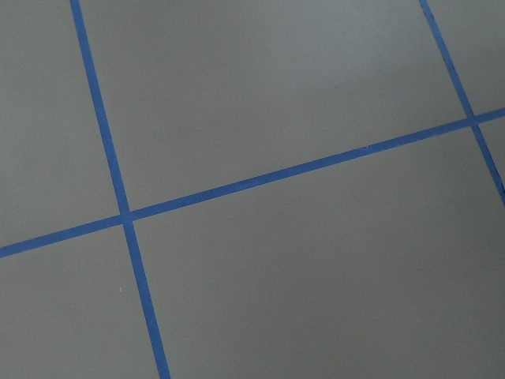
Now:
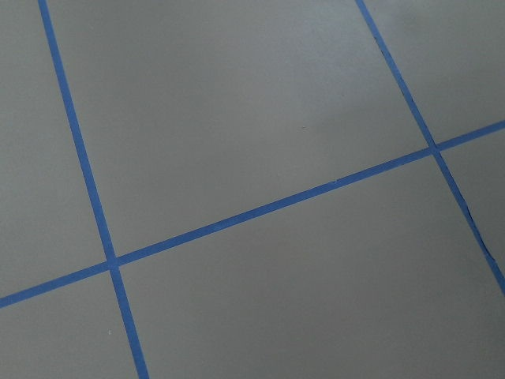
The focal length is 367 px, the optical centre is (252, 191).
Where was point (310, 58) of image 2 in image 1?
[348, 12]
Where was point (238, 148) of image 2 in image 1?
[266, 105]
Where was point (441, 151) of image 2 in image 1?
[479, 124]
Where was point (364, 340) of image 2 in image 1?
[386, 314]
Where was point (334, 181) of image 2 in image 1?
[366, 147]
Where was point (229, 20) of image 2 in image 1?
out of view
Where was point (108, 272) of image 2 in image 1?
[121, 226]
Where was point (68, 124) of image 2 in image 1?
[82, 65]
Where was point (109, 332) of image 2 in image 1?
[120, 289]
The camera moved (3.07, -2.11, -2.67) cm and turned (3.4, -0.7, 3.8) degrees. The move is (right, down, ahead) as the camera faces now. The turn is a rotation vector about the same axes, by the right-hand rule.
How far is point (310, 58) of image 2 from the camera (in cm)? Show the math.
Match in image 1: (348, 12)
Lens distortion: small
Corrected for the turn = (348, 12) rotated by (-3.4, 0.7, -3.8) degrees = (339, 32)
Disparity in x = 339 - 310 = 29 px
Pixels from centre = 339 - 252 = 87 px
Depth = (focal length * move right - pixels from centre * move ahead) / disparity = (367 * 3.07 - 87 * (-2.67)) / 29 = (1126.69 - (-232.29)) / 29 = 1358.98 / 29 = 46.9 cm
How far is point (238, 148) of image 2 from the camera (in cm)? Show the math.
Match in image 1: (266, 105)
Lens distortion: small
Corrected for the turn = (266, 105) rotated by (-3.4, 0.7, -3.8) degrees = (265, 127)
Disparity in x = 265 - 238 = 27 px
Pixels from centre = 265 - 252 = 13 px
Depth = (focal length * move right - pixels from centre * move ahead) / disparity = (367 * 3.07 - 13 * (-2.67)) / 27 = (1126.69 - (-34.71)) / 27 = 1161.4 / 27 = 43.0 cm
